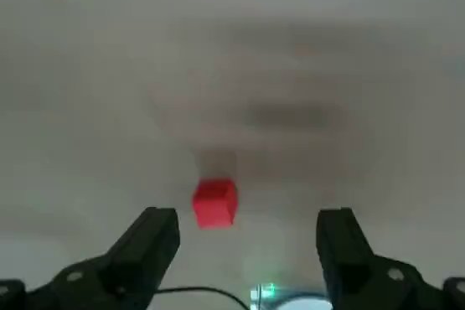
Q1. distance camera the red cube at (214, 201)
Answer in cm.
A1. 43.4 centimeters

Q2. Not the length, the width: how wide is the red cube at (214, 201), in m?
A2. 0.065 meters

